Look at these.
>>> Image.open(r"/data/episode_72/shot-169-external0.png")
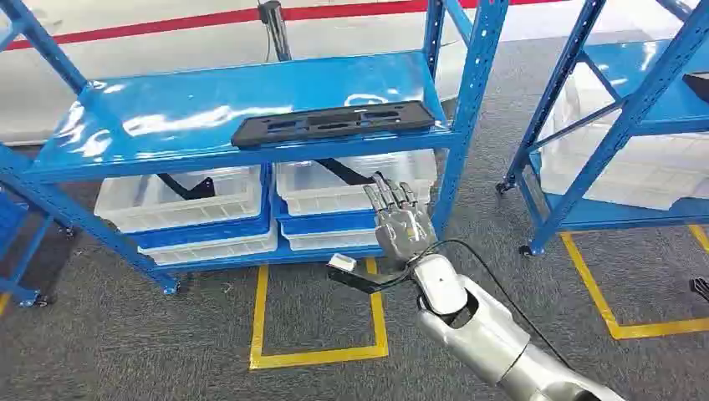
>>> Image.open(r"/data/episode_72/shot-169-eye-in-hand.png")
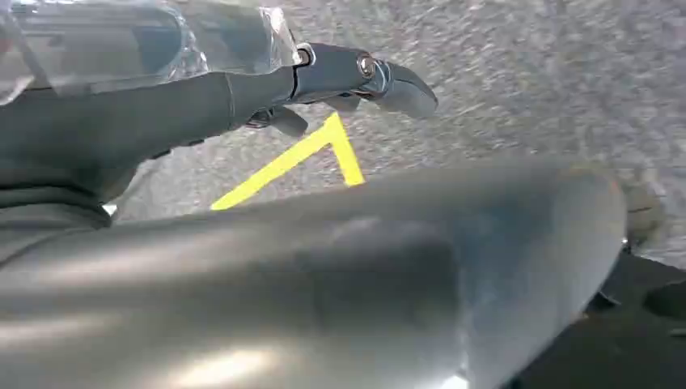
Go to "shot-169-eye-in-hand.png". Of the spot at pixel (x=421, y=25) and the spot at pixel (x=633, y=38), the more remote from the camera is the spot at pixel (x=421, y=25).
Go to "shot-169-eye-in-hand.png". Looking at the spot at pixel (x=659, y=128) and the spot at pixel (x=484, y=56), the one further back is the spot at pixel (x=484, y=56).
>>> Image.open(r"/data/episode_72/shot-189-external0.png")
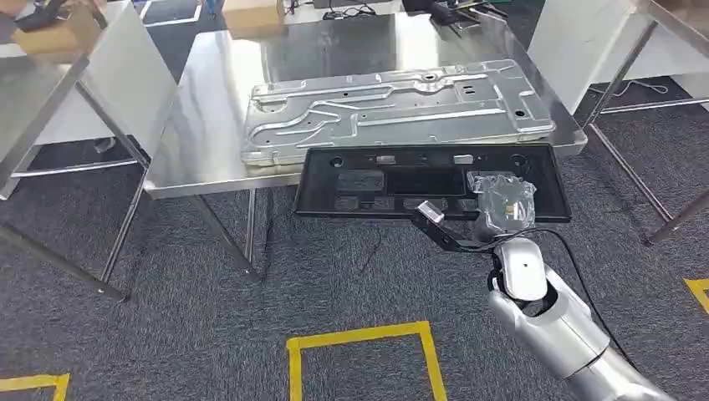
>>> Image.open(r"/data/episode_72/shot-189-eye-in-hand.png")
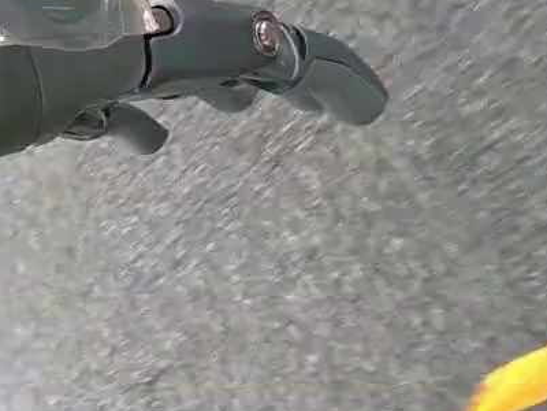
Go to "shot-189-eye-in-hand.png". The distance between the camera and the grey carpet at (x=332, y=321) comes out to 44.9cm.
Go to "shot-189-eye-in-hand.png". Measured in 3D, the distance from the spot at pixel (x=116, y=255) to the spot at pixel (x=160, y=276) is 5.4cm.
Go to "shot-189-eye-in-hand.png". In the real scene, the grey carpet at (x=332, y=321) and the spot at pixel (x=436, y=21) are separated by 23.0cm, point to point.
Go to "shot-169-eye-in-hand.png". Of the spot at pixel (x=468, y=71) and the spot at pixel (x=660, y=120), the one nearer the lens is the spot at pixel (x=660, y=120).
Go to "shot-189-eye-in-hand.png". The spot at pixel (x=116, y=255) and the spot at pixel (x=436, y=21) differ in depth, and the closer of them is the spot at pixel (x=436, y=21).
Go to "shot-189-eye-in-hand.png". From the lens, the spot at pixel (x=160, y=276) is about 51.9cm away.
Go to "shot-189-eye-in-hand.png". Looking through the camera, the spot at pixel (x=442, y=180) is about 42.4cm away.
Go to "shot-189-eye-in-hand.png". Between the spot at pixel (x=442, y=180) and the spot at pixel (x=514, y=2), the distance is 12.6cm.
